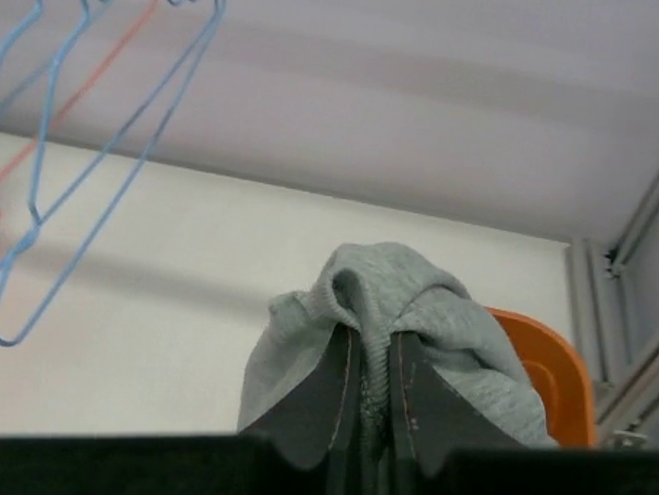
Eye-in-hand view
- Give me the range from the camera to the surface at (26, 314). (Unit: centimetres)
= 72.0
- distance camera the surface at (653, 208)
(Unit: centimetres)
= 76.7
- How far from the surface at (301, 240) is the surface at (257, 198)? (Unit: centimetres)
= 11.2
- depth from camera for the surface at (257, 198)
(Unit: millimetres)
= 884
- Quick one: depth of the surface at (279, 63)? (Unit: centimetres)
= 78.3
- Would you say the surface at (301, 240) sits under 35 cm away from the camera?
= nope
